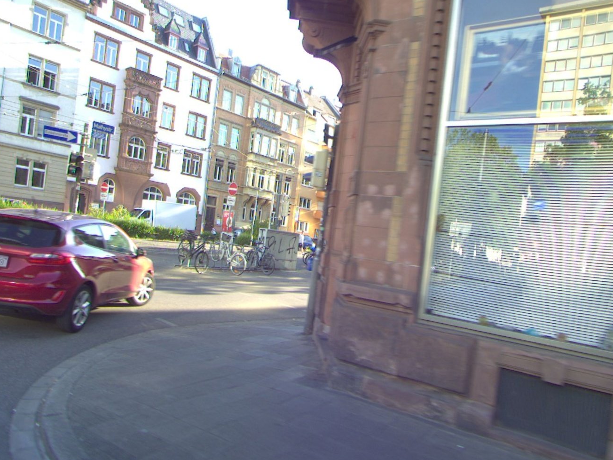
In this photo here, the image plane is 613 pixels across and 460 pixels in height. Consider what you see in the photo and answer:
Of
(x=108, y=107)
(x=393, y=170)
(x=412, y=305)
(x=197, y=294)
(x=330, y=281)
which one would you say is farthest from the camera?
(x=108, y=107)

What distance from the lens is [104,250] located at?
6813mm

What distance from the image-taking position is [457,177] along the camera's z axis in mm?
4436

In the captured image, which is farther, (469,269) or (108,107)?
(108,107)

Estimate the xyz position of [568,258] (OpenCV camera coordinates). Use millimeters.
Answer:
(2191, 233, 3888)

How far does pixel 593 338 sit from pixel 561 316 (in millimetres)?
281

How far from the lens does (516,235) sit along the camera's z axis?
13.4ft

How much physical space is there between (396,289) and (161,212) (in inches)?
1518

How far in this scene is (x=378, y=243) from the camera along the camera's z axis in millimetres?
4475

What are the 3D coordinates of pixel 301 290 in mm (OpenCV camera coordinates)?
(-150, 1821, 14342)

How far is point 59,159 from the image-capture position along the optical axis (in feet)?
126

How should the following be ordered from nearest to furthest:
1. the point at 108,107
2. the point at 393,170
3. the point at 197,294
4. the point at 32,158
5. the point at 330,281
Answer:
the point at 393,170 → the point at 330,281 → the point at 197,294 → the point at 32,158 → the point at 108,107

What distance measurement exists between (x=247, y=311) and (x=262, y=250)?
9.85 metres

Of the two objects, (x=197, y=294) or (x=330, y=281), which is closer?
(x=330, y=281)

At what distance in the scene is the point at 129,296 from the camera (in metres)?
7.91

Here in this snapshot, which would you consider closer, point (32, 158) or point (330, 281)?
point (330, 281)

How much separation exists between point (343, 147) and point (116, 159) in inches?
1562

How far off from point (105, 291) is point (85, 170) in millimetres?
6137

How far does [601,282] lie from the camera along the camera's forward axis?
371 cm

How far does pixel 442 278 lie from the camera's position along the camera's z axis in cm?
444

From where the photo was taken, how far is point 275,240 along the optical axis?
780 inches

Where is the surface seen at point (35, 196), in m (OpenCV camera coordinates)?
(-21.69, -2.55, 37.18)

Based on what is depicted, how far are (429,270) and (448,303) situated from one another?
0.41 m
